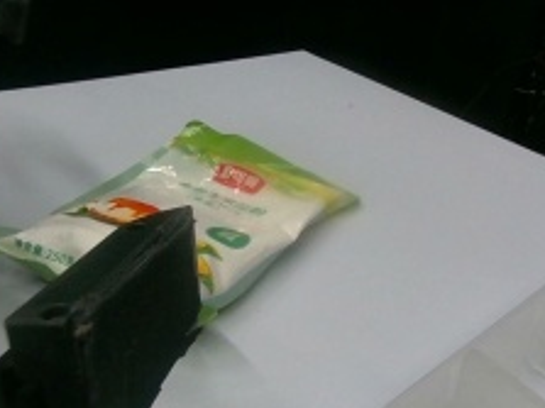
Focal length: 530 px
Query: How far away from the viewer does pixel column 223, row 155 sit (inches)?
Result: 16.5 inches
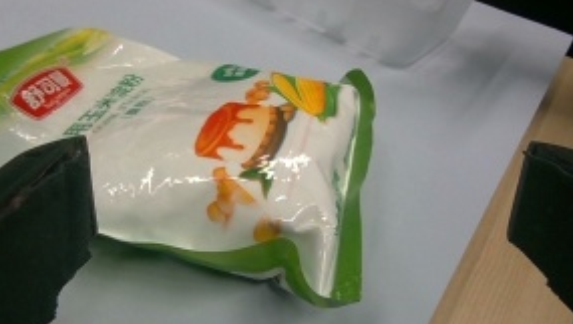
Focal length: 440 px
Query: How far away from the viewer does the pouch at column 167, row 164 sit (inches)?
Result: 6.4 inches
